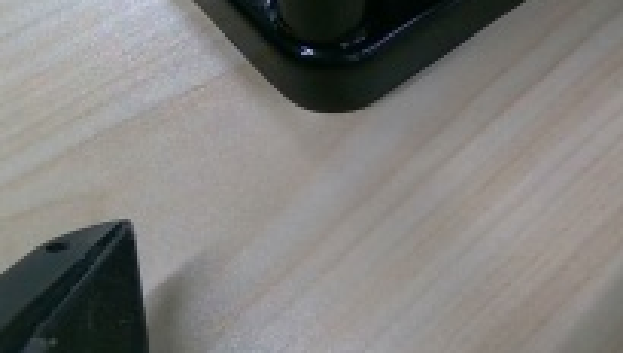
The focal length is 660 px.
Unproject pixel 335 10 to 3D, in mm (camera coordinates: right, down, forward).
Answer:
(4, -26, 106)

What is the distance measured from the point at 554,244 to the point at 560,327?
0.014 metres

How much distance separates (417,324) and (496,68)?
0.052 meters

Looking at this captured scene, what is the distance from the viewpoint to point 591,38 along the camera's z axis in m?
0.124

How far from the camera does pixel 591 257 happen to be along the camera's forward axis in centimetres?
10.2

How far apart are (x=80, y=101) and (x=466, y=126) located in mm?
70

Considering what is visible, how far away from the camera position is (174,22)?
13.2cm

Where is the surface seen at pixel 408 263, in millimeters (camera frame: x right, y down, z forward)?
(16, 14, 104)

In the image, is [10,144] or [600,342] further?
[10,144]

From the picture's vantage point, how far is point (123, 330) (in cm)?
8.2

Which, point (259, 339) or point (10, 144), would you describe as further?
point (10, 144)

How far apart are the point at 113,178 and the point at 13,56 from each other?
0.115ft

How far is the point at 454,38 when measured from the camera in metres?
0.122

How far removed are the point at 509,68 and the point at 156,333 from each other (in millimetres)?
77

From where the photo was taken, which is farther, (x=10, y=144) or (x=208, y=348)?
(x=10, y=144)

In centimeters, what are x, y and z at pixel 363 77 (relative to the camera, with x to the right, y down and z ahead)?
(0.9, -1.7, 11.4)

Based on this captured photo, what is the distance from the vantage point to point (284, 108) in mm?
120

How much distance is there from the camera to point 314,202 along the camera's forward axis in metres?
0.111

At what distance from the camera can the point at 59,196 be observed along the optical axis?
11.5 centimetres

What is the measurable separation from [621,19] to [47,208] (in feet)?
0.364

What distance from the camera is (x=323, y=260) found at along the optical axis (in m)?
0.105
